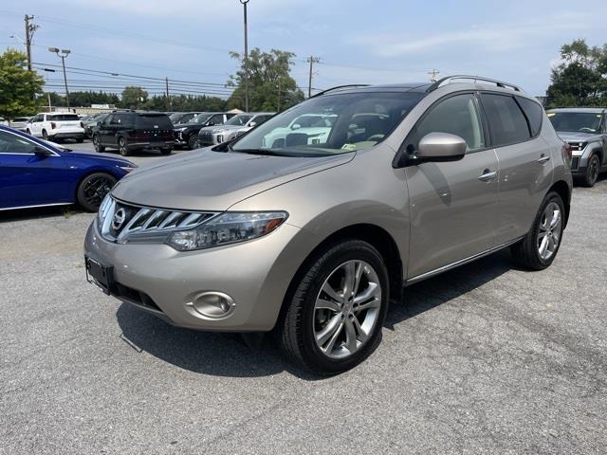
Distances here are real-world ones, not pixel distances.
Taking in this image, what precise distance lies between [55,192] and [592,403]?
7211 mm

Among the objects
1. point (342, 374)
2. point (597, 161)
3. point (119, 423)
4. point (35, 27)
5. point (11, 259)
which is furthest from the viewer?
point (35, 27)

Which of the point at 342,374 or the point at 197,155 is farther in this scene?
the point at 197,155

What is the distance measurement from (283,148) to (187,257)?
139 centimetres

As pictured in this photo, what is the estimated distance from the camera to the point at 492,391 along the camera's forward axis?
2.87 meters

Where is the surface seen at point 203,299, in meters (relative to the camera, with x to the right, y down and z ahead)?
(-0.51, 0.36, 2.62)

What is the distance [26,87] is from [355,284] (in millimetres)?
38509

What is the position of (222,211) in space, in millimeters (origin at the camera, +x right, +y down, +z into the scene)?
(-412, -80, 2613)

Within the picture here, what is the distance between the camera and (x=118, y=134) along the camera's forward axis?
1938 cm

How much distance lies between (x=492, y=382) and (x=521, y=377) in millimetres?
198

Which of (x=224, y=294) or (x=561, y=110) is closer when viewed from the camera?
(x=224, y=294)

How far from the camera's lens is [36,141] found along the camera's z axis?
748cm

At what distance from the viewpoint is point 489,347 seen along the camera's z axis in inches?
134

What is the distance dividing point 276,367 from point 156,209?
119 centimetres

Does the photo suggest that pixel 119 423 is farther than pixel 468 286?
No

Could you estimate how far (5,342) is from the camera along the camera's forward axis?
346cm

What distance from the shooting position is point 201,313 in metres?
2.65

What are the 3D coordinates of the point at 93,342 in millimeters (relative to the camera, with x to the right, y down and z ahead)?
(-1408, 772, 3445)

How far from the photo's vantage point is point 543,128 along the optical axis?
4941 mm

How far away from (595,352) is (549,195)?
1933 mm

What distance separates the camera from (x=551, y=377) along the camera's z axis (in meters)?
3.04

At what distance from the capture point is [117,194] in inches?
126

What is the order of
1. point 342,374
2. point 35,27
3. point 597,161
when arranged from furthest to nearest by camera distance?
point 35,27 → point 597,161 → point 342,374
